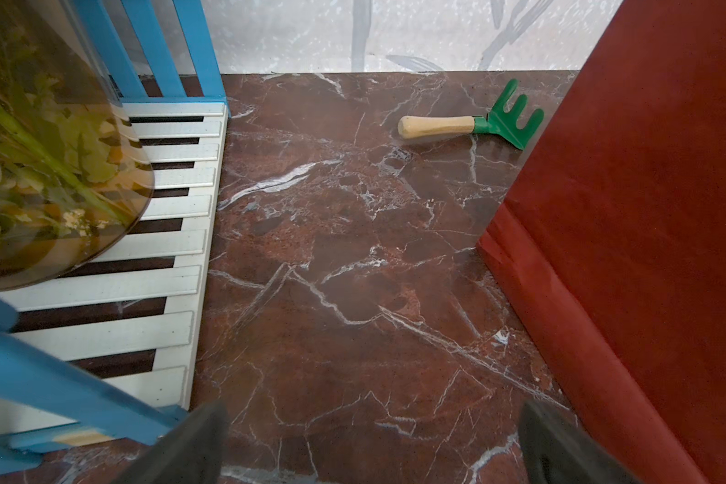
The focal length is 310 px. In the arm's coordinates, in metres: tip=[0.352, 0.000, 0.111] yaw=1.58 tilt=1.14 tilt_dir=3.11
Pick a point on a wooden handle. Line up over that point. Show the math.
Wooden handle: at (415, 127)
Spot straight below the gripper: (355, 457)
Error right in the picture: about 0.053 m
Error up in the picture: about 0.270 m
Picture right, in the arm's axes = (cos(yaw), sin(yaw)) = (cos(1.58), sin(1.58)) = (-0.009, 1.000)
Picture up, in the arm's axes = (-sin(yaw), cos(yaw)) = (-1.000, -0.009)
Move = error right * picture right + error up * picture up = 0.053 * (-0.009, 1.000) + 0.270 * (-1.000, -0.009) = (-0.270, 0.051) m
Goal = tip + move = (0.352, 0.000) + (-0.270, 0.051) = (0.082, 0.051) m
Length of the move = sqrt((-0.270)^2 + 0.051^2) = 0.275 m
Lined up already (within 0.02 m)? 0.275 >= 0.02, so no
